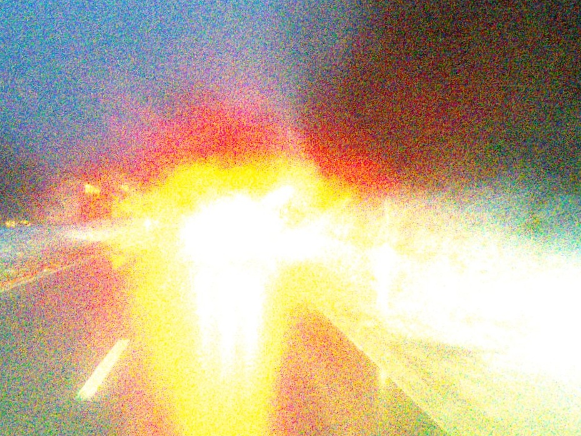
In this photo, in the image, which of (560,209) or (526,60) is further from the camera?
(526,60)

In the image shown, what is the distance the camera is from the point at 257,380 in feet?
30.6

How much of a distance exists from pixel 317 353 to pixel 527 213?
22.9ft

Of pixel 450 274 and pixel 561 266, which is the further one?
pixel 450 274

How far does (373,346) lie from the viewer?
1160 cm

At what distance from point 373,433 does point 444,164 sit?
18.9 m

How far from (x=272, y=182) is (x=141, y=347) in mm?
53818

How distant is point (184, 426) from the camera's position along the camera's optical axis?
7.34m

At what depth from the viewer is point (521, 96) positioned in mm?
20450

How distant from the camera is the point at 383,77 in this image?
3933cm

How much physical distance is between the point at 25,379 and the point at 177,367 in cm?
161

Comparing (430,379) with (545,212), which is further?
(545,212)

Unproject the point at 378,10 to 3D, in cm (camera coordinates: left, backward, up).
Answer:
(-255, -2962, 575)

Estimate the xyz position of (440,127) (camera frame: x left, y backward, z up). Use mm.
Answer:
(-4026, -27365, 2321)

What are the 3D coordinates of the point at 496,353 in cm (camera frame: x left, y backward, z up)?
(-218, -1084, -137)

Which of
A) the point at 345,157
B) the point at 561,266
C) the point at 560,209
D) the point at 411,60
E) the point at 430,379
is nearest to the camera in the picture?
the point at 430,379

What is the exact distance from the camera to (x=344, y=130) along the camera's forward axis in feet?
174

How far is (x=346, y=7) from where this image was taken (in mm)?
36172

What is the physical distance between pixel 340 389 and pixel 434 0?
1945cm

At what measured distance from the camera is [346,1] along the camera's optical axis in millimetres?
36084

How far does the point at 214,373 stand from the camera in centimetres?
987

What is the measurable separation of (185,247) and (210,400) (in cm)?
2145

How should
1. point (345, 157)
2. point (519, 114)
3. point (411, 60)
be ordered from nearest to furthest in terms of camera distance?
point (519, 114) → point (411, 60) → point (345, 157)
